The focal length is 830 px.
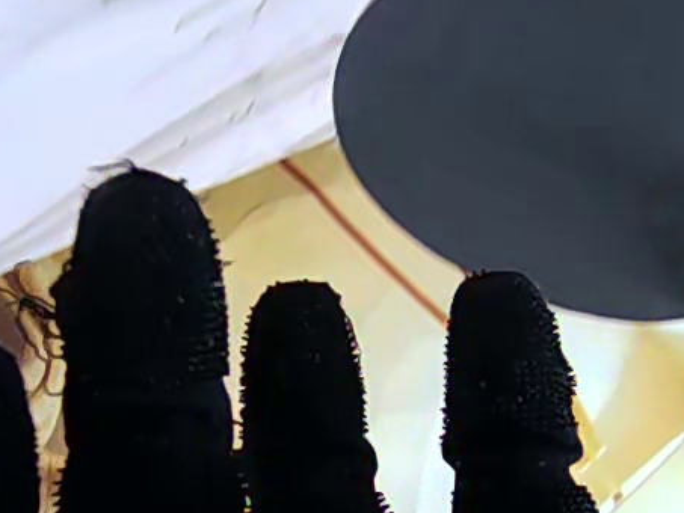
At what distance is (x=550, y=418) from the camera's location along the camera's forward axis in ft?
0.383

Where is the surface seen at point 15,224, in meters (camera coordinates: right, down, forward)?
(-0.185, -0.017, 0.470)

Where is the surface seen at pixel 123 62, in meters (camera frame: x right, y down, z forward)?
(-0.103, -0.089, 0.402)

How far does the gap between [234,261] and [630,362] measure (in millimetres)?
404

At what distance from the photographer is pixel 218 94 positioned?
49.9cm

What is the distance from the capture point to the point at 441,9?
0.784 feet

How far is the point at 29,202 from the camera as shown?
0.460 metres

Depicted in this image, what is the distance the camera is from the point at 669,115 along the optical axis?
237 millimetres

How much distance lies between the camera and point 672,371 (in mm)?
823

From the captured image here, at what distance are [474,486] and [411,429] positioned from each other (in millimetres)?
565

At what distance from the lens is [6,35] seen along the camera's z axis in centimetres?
33.1

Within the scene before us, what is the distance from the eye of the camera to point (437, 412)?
685mm

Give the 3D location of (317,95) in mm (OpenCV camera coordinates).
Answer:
(-17, -110, 600)

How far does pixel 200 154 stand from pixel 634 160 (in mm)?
360

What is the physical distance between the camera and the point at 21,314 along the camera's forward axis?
0.587 m
